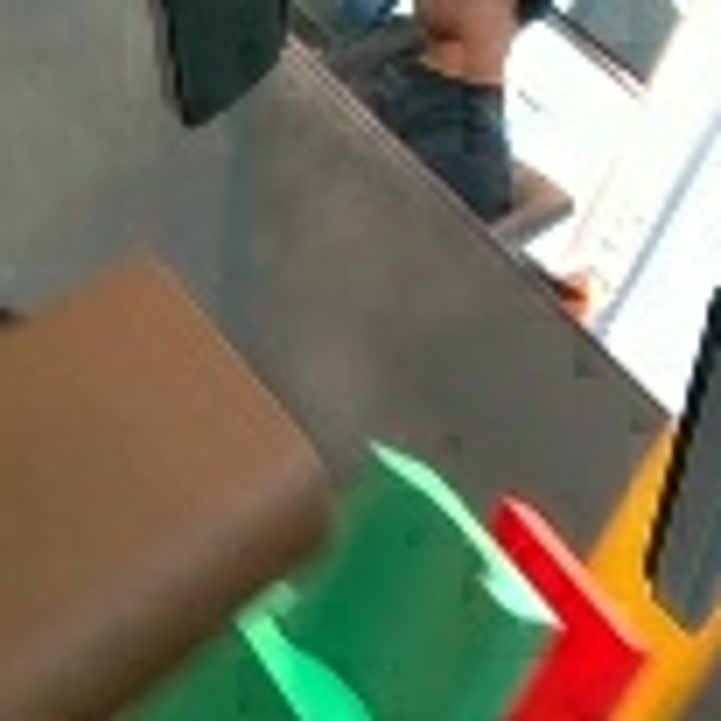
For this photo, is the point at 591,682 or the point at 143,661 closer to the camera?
point at 143,661
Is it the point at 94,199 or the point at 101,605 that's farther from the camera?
point at 94,199
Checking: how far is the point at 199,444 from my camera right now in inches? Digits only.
8.1
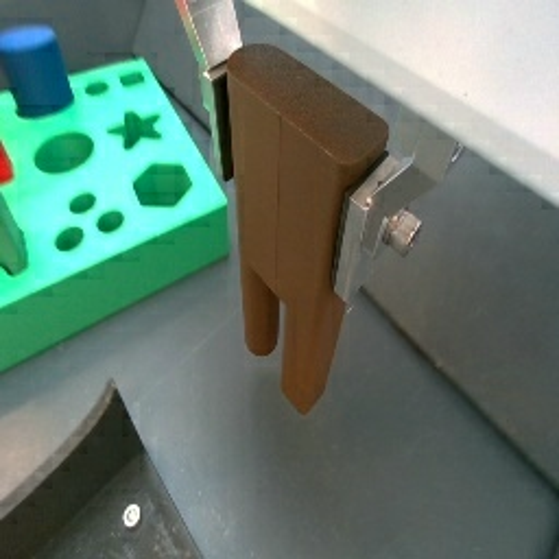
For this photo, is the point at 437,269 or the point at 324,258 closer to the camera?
point at 324,258
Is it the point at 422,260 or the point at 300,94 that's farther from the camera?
point at 422,260
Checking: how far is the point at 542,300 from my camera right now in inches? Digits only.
9.7
